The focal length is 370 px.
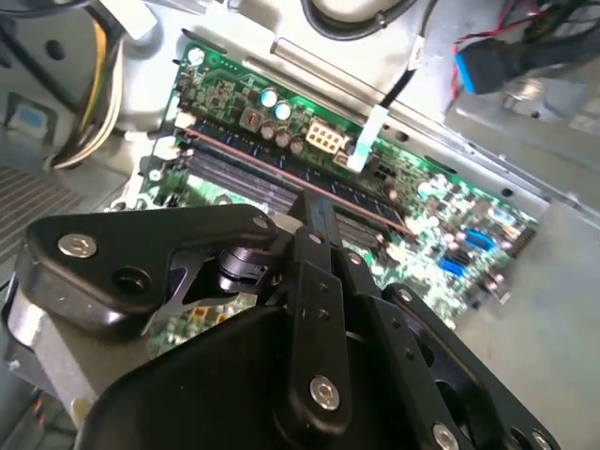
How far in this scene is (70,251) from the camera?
0.221ft

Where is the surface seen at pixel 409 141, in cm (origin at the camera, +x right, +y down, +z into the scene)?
(6.8, -5.1, 22.8)

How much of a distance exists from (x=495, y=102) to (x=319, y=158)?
3.71 inches

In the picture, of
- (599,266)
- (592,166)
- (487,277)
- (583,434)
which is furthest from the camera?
(487,277)

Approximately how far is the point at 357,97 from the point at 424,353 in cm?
16.0

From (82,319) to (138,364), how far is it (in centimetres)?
1.2

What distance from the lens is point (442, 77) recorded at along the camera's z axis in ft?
0.708

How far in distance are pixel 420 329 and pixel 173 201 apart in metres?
0.172

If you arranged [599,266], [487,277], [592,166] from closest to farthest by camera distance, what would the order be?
[592,166] < [599,266] < [487,277]

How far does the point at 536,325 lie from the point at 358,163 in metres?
0.149

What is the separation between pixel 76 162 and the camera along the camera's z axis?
208 millimetres

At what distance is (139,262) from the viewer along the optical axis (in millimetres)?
73

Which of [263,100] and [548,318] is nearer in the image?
[263,100]

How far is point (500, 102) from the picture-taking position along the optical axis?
17.5 cm

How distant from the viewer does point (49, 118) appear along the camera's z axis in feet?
0.705

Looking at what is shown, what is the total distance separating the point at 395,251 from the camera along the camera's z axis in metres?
0.232

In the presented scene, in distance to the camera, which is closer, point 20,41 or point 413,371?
point 413,371

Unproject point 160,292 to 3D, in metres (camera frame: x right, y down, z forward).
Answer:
(-0.026, 0.013, 0.070)

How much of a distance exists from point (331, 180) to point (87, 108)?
5.57 inches

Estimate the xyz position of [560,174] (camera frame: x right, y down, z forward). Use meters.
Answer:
(0.092, -0.017, 0.129)

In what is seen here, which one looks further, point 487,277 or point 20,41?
point 487,277

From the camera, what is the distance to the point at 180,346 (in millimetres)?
69

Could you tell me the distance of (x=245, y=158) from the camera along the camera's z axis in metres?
0.189
